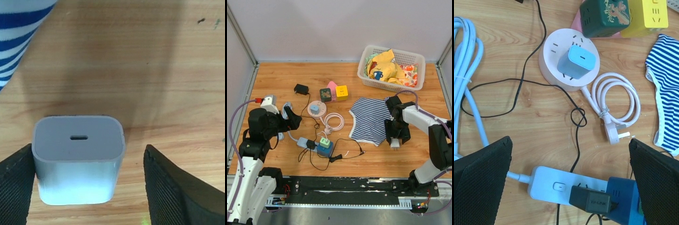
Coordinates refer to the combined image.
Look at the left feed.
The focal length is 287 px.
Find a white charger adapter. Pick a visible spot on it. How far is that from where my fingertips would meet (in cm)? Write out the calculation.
Where the fingertips would meet: pixel (89, 150), depth ~ 14.9 cm
White charger adapter: pixel (77, 160), depth ~ 11.7 cm
Forward = object depth - fingertip depth = 11.7 - 14.9 = -3.2 cm
Right of the fingertips ~ -0.4 cm
Down from the fingertips ~ 0.0 cm
Total distance = sqrt(forward**2 + right**2 + down**2) = sqrt((-3.2)**2 + (-0.4)**2 + 0.0**2) = 3.2 cm
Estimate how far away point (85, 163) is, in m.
0.117
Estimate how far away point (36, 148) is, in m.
0.122
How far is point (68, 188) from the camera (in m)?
0.131
